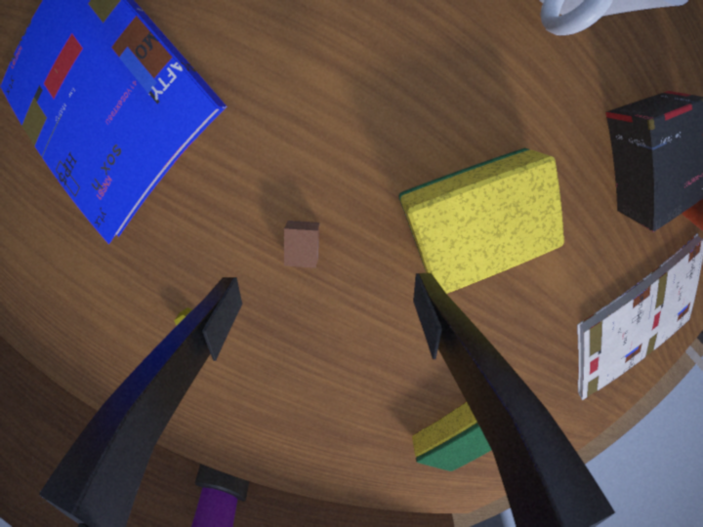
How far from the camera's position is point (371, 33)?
13.0 centimetres

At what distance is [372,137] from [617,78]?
18.2 centimetres

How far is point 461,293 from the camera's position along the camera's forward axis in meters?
0.207

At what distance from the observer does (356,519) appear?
17.17 inches

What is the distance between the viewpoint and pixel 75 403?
312mm

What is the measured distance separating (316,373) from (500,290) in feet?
0.512

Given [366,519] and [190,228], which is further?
[366,519]

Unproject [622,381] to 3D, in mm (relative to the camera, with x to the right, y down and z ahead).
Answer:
(365, 159, 287)

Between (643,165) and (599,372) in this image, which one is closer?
(643,165)

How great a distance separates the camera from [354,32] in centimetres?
13.0

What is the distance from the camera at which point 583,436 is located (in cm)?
35.4

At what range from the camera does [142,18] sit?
4.15 inches

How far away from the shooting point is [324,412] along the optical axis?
0.880ft

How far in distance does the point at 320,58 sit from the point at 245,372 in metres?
0.235

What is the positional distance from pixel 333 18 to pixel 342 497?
0.554 metres

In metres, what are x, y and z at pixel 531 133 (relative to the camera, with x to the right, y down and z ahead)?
(0.108, -0.078, 0.154)

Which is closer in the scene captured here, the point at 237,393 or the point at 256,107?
the point at 256,107
